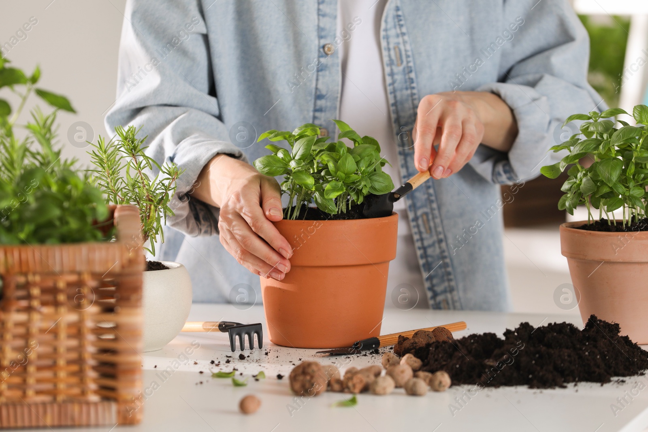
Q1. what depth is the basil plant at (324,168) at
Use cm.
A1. The basil plant at (324,168) sits about 91.4 centimeters away.

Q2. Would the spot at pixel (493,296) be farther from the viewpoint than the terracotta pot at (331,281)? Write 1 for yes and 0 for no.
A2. 1

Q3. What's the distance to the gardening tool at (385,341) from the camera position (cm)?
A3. Around 91.9 centimeters.

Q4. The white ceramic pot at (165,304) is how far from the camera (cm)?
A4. Somewhere near 88.6 centimeters.

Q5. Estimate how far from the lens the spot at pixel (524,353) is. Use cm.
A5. Close to 79.7 centimeters.

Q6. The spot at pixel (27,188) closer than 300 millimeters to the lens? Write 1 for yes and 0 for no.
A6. 0

